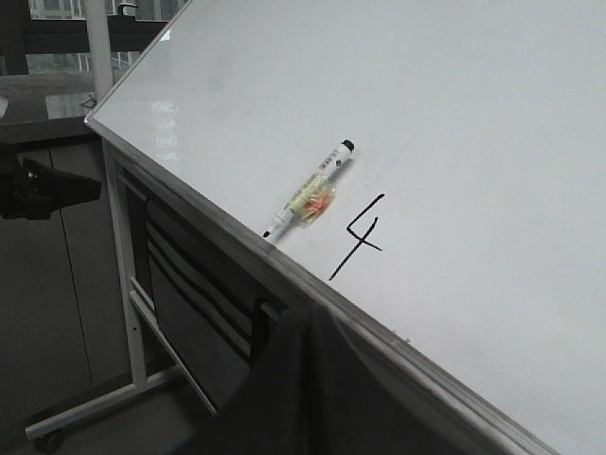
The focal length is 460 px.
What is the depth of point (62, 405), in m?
1.231
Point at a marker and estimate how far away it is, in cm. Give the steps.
Position in the image: (342, 154)
Endpoints: (266, 236), (351, 142)
Span in pixels = √((351 - 266)² + (236 - 142)²) = 127 px
Real span ≈ 13.3 cm
Distance from the camera = focal length × real span / span in pixels = 460 × 13.3 / 127 = 48.2 cm
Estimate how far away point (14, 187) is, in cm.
42.5
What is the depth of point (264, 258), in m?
0.474
